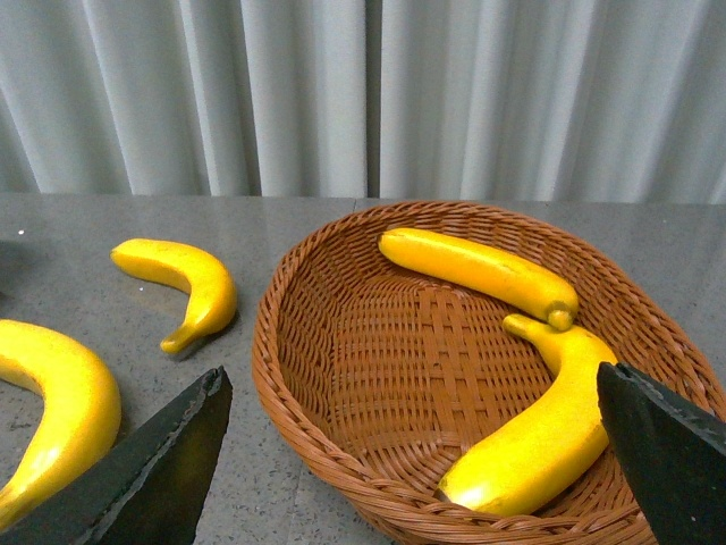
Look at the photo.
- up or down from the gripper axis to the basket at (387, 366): down
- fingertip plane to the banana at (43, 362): 5.8 inches
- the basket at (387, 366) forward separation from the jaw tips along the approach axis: 6.9 inches
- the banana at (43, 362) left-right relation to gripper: left
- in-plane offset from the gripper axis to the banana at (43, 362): left by 8.5 inches; down by 4.8 inches
